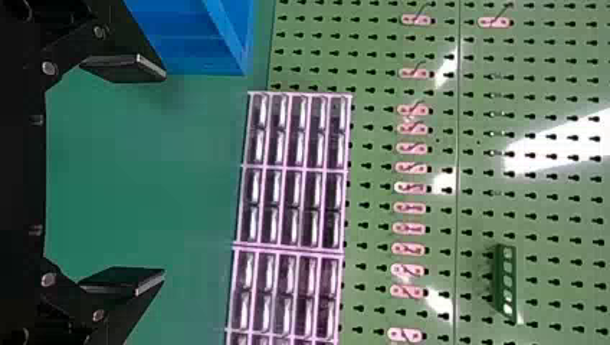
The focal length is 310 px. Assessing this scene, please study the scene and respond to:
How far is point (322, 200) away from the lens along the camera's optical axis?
62.8cm

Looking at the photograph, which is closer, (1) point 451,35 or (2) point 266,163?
(2) point 266,163

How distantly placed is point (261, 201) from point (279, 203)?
0.127 ft

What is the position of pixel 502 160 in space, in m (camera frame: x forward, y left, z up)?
(0.762, -0.485, 0.037)

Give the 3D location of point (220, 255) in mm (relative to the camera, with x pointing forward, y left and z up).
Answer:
(581, 160, -149)

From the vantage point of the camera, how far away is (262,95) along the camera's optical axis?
669 mm

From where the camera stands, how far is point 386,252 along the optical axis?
29.78 inches

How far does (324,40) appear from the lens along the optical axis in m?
0.838

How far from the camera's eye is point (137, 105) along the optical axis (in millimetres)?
328

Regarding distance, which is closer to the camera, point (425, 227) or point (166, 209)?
point (166, 209)

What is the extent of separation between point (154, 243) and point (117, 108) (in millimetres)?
166

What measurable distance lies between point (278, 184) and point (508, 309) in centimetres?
60.0

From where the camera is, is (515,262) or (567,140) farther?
(567,140)

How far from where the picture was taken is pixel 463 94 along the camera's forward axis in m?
0.790

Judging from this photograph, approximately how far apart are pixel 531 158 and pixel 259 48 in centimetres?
71.7

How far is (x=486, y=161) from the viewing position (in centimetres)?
76.5

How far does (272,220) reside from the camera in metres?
0.637
